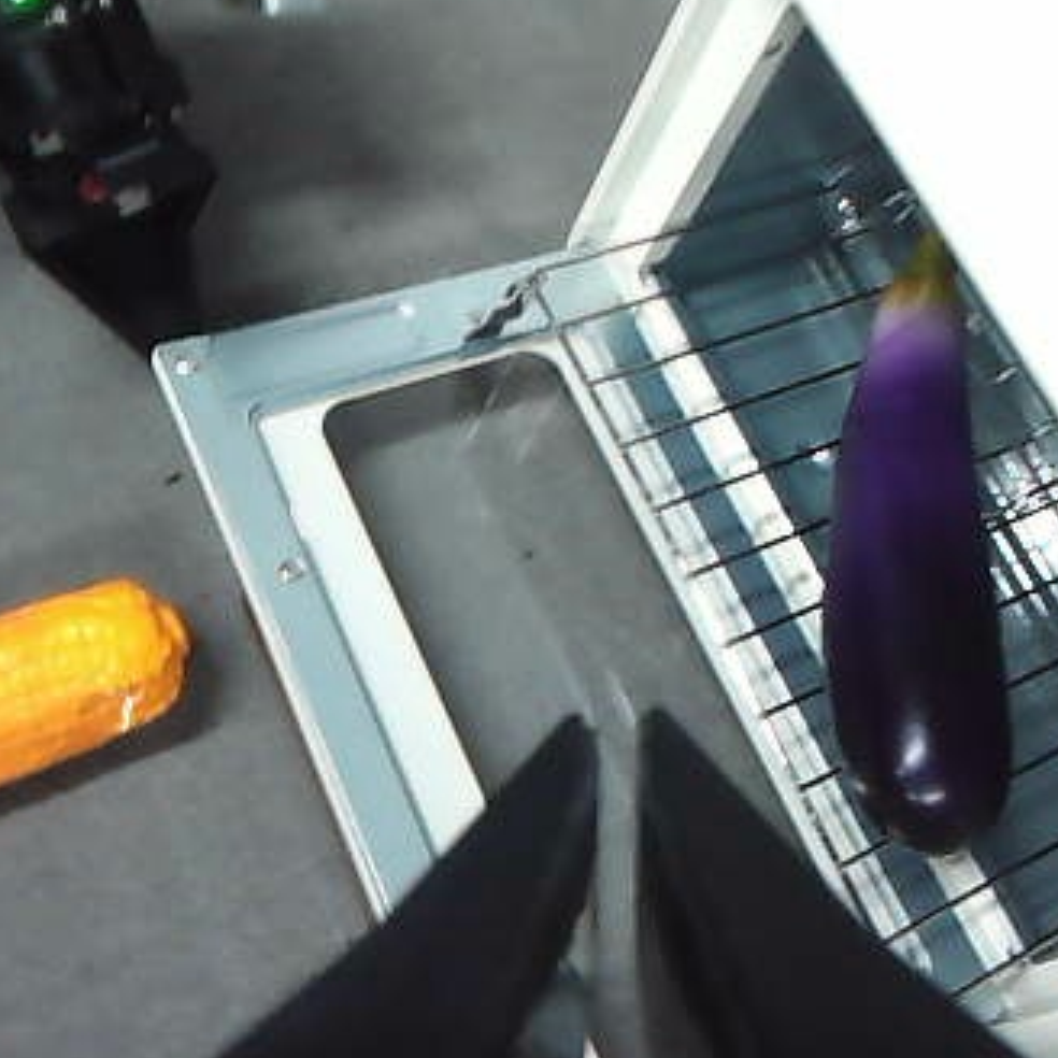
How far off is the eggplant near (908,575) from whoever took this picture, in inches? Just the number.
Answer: 16.5
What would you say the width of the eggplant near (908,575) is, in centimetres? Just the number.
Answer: 4.7
